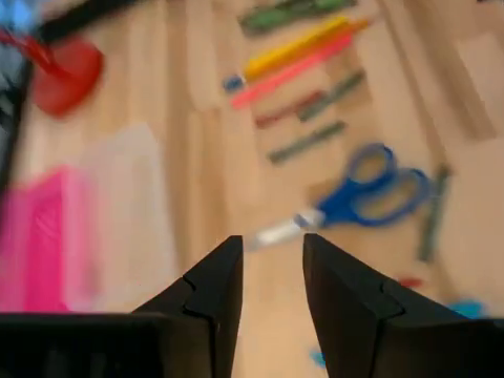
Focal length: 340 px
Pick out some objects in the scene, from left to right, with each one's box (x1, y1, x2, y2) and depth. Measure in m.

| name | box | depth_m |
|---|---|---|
| translucent plastic lid | [65, 124, 177, 311] | 0.402 |
| blue plastic piece | [224, 76, 245, 93] | 0.443 |
| pink marker | [232, 33, 353, 109] | 0.423 |
| yellow marker | [244, 16, 371, 82] | 0.420 |
| blue scissors | [247, 143, 433, 250] | 0.325 |
| small red object | [255, 90, 326, 128] | 0.401 |
| dark green crayon | [268, 121, 346, 164] | 0.374 |
| dark green crayon | [297, 70, 365, 122] | 0.372 |
| dark green crayon | [418, 166, 450, 262] | 0.282 |

